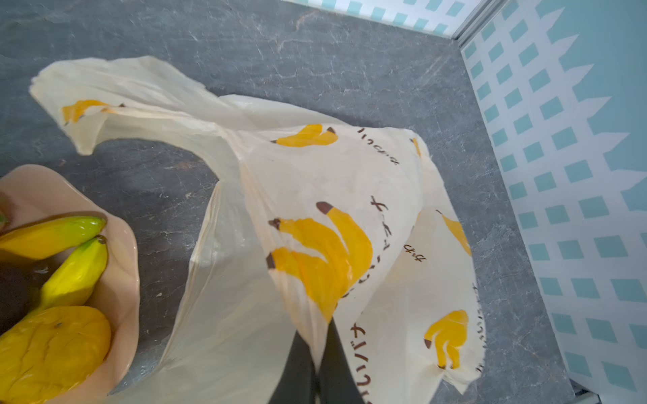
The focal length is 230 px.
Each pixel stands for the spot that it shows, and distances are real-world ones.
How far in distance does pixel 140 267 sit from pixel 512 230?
60.0cm

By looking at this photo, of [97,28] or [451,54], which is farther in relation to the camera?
[451,54]

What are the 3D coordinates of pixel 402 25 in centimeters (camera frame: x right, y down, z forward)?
(20.8, -38.8, 55.9)

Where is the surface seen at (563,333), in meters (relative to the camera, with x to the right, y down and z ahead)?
(0.449, 0.241, 0.414)

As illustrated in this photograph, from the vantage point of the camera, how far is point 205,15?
1.258 feet

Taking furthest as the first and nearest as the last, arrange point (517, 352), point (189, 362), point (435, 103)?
point (435, 103)
point (517, 352)
point (189, 362)

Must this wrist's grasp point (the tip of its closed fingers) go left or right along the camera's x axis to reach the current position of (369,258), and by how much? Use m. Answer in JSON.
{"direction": "right", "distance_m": 0.024}

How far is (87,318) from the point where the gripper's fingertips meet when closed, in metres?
0.227

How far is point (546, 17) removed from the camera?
0.433 m

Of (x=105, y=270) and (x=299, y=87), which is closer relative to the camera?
(x=105, y=270)

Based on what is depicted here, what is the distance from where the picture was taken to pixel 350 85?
426 millimetres

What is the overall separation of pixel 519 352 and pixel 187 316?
492mm

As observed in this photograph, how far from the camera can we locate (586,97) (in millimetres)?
382

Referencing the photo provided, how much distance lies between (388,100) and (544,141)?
0.310 metres

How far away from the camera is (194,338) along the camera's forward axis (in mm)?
244

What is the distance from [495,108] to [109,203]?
0.737 m

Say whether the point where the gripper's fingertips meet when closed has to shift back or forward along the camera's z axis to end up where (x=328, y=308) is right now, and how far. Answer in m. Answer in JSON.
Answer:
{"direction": "back", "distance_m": 0.019}

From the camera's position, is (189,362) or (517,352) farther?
(517,352)

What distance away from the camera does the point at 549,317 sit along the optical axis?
39.8 centimetres

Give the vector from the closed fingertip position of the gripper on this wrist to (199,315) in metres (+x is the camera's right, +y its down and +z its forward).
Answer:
(-0.130, 0.077, 0.157)

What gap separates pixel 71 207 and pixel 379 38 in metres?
0.563

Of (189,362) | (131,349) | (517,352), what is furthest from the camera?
(517,352)

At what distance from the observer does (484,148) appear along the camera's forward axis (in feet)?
1.567

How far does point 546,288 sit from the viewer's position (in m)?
0.439

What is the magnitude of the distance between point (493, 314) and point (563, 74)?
1.377 ft

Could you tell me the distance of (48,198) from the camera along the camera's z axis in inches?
8.53

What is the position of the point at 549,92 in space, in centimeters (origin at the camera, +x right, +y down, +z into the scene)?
(43.9, -17.9, 43.0)
